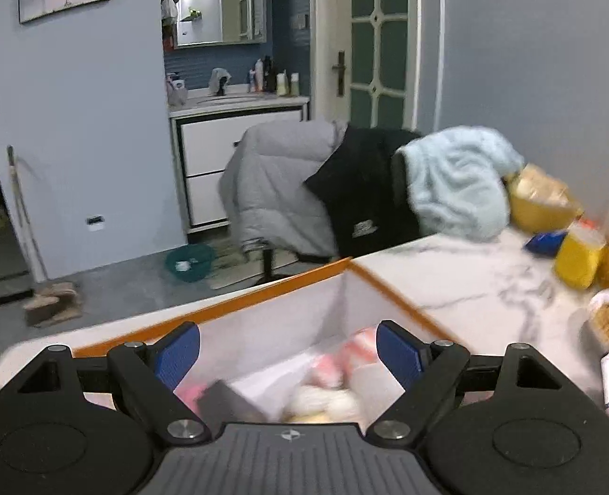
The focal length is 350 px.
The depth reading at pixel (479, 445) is 5.1cm.
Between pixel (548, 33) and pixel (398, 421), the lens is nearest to pixel (398, 421).
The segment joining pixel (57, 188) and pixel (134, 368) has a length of 173.1cm.
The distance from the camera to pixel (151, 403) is 6.7cm.
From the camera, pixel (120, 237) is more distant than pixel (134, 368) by 152.5cm.
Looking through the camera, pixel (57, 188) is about 135.6cm away.
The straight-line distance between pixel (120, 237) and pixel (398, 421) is 181.2cm.
